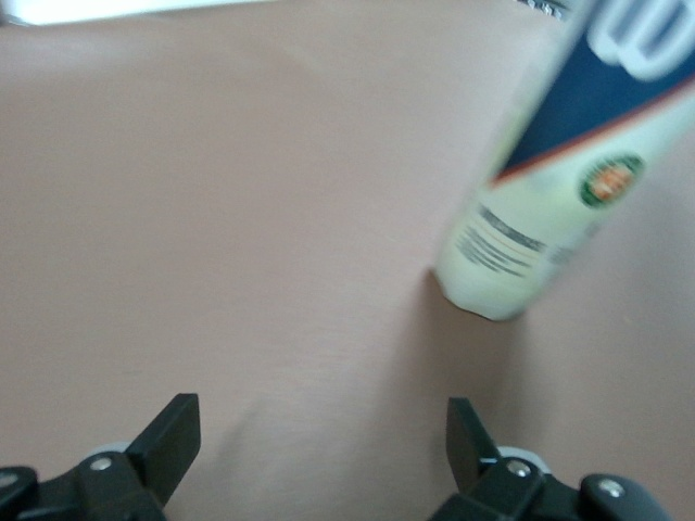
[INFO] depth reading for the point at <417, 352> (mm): 247
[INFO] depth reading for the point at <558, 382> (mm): 256
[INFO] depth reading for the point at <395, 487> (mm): 191
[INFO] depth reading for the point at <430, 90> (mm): 518
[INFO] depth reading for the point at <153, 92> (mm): 373
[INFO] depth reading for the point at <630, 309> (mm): 326
